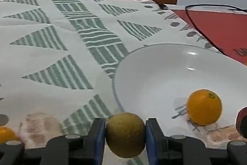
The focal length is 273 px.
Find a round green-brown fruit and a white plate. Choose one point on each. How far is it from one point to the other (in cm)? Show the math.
Round green-brown fruit: at (125, 134), depth: about 13.1 cm
White plate: at (159, 68), depth: about 32.9 cm
Difference in the image plane: about 4.8 cm
Depth difference = 32.9 - 13.1 = 19.8 cm
Distance = sqrt(difference in the image plane^2 + depth difference^2) = sqrt(4.8^2 + 19.8^2) = 20.4 cm
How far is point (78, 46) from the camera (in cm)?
37.6
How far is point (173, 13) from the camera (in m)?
0.53
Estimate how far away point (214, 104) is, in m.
0.26
